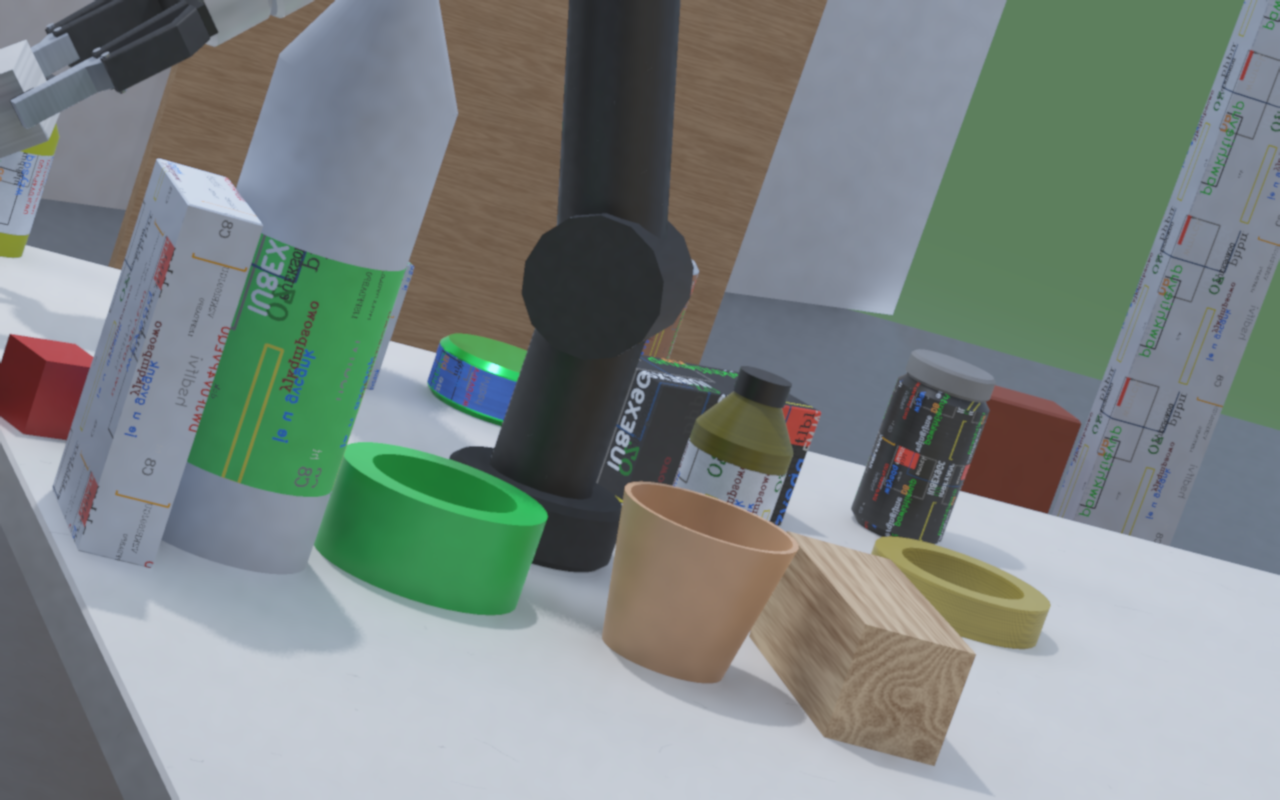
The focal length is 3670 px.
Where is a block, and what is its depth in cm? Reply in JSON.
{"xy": [863, 651], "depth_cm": 178.5}
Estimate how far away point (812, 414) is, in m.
2.197
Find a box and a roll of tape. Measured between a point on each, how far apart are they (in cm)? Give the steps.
Box: pixel (155, 362), depth ≈ 165.5 cm
Roll of tape: pixel (970, 593), depth ≈ 209.9 cm
Offset in the image plane ≈ 42.7 cm
Depth offset = 209.9 - 165.5 = 44.4 cm
Straight-line distance = √(offset in the image plane² + depth offset²) = √(42.7² + 44.4²) = 61.6 cm
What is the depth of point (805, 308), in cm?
703.9
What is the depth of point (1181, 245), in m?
5.238
